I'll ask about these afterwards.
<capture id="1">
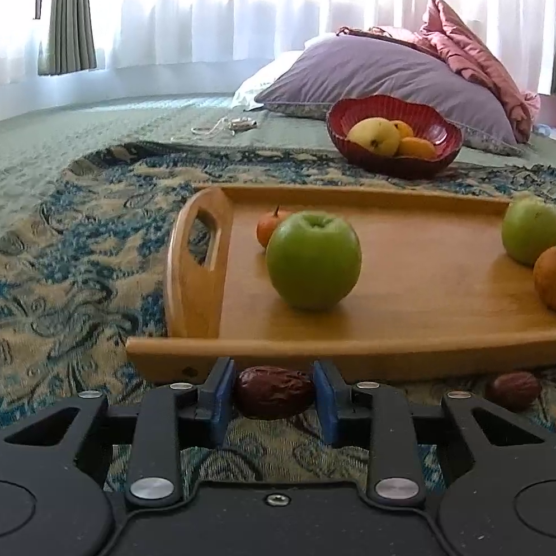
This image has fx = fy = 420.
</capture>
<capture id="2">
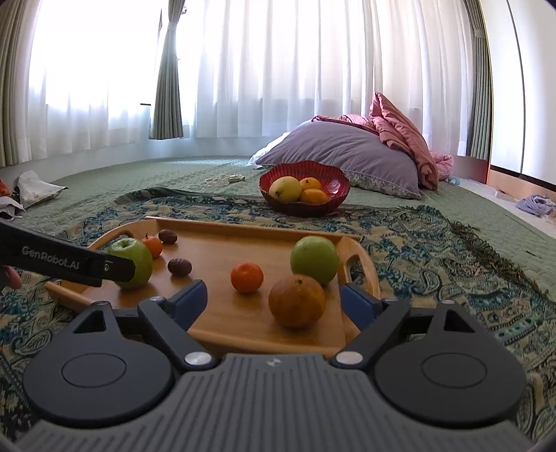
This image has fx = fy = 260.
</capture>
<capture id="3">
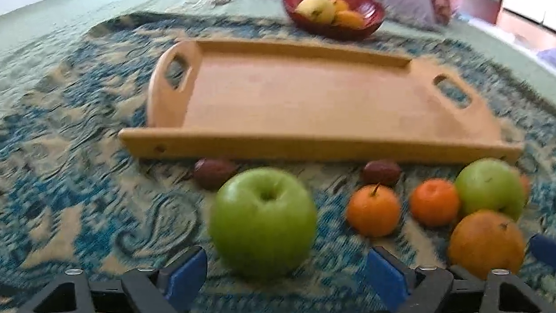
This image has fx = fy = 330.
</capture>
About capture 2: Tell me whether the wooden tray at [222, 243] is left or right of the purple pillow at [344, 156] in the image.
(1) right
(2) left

2

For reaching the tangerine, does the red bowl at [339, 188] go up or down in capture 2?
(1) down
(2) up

1

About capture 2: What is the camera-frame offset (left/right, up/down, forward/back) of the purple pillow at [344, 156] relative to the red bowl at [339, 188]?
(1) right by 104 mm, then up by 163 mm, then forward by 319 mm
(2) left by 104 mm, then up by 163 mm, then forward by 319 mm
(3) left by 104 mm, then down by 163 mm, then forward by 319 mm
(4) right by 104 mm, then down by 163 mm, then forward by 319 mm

1

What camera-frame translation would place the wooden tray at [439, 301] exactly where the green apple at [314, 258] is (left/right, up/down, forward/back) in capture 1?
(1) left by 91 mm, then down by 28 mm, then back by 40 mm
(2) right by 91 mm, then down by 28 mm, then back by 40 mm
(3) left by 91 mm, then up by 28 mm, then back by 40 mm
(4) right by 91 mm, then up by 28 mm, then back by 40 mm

3

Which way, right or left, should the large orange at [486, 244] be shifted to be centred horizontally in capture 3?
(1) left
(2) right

1

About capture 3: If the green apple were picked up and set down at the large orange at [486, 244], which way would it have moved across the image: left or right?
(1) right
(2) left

1

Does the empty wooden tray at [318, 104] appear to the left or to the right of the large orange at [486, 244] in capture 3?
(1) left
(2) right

1

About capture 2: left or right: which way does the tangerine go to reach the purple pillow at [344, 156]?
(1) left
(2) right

2

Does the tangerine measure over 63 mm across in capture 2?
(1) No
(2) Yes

1

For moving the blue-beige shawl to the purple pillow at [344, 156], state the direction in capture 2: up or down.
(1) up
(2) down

1

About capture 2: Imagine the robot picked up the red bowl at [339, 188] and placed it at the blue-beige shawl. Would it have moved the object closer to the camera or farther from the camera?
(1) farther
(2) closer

2

